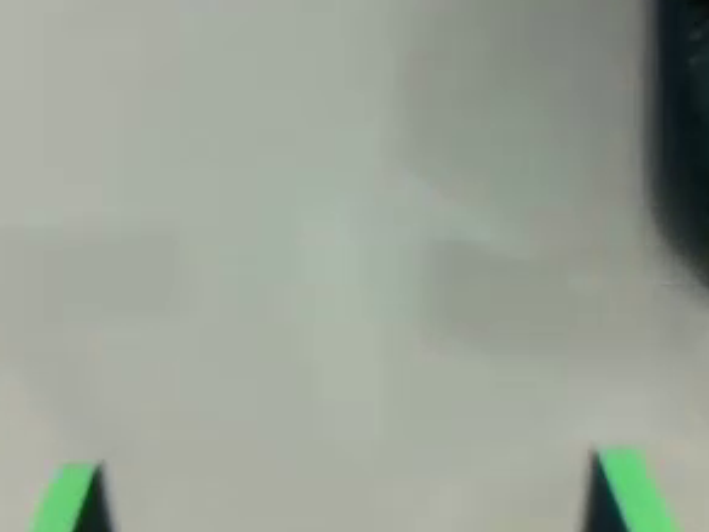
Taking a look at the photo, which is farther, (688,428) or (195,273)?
(195,273)

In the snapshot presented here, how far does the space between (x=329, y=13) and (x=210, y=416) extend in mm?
155

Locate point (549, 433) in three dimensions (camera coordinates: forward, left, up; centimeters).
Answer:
(30.3, -6.9, -5.9)

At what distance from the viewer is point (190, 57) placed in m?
0.31

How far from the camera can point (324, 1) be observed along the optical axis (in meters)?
0.29

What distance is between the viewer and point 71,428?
0.34 metres

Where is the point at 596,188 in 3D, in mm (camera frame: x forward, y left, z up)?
(286, -81, 25)

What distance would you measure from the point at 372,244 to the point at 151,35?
0.11 meters

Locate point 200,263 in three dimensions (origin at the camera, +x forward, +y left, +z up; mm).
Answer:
(319, 56, 1)

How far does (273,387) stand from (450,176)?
3.96 inches

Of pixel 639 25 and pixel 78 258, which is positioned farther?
pixel 78 258

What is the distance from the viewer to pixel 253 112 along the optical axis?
1.004 feet

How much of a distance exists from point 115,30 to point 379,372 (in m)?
0.16

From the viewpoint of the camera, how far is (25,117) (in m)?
0.33

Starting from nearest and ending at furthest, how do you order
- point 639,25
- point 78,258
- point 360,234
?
1. point 639,25
2. point 360,234
3. point 78,258

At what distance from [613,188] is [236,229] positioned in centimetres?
13.2

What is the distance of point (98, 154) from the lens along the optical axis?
12.64 inches

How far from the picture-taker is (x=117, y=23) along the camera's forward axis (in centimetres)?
31.1

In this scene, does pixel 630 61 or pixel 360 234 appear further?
pixel 360 234

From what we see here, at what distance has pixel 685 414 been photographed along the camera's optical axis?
0.957 ft

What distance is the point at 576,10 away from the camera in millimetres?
278

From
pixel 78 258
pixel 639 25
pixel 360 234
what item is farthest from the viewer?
pixel 78 258

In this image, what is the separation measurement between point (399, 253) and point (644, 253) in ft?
0.28
